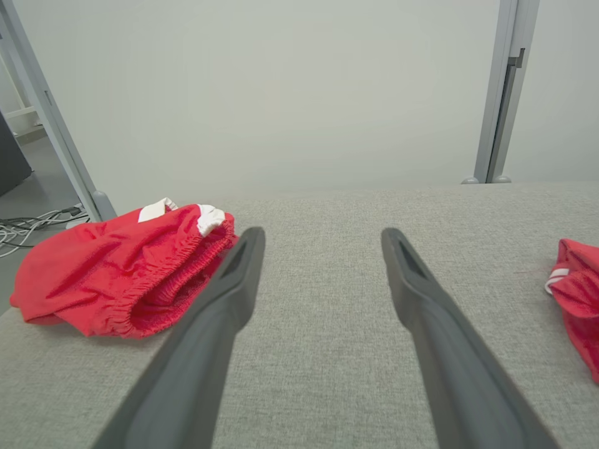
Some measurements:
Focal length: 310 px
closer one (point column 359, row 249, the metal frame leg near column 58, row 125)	point column 359, row 249
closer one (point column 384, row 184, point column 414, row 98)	point column 414, row 98
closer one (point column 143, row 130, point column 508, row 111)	point column 508, row 111
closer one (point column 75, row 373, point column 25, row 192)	point column 75, row 373
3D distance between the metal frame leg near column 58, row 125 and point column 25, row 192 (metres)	1.160
